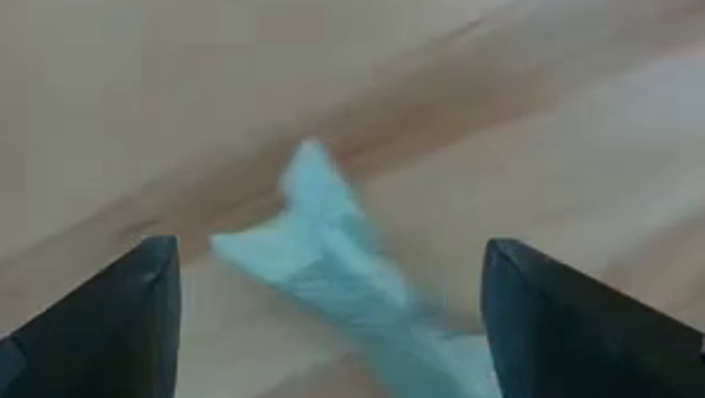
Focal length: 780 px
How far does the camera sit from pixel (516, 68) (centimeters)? 13.1 cm.
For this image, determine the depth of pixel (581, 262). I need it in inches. 5.5 in.
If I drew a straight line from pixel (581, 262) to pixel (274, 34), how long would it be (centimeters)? 6.5 cm.
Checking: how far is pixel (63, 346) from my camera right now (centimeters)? 7.1 cm.
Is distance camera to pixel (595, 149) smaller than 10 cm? Nope.
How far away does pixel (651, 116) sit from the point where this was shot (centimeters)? 13.3 cm.
